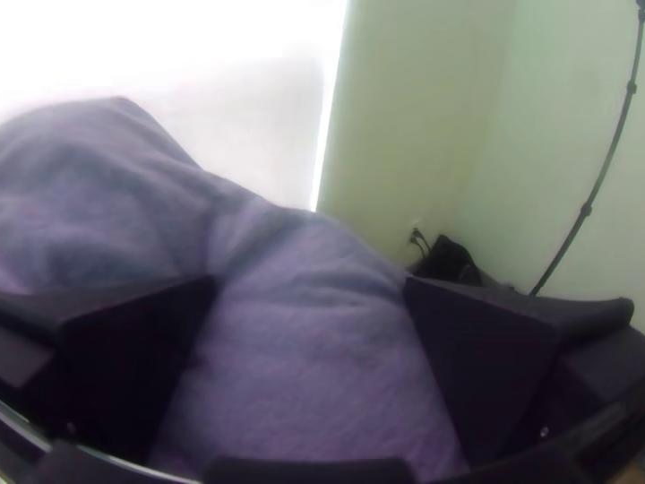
### Judging from the image, how far is point 500,210 from point 178,126 (m)? Answer in JSON.
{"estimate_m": 1.379}

### Judging from the image, how far is point 445,20 from point 353,124 (m)? Answer in JSON.
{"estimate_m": 0.449}

### Judging from the image, how far is point 491,161 from point 245,47 (m)? Answer in JSON.
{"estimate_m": 1.207}

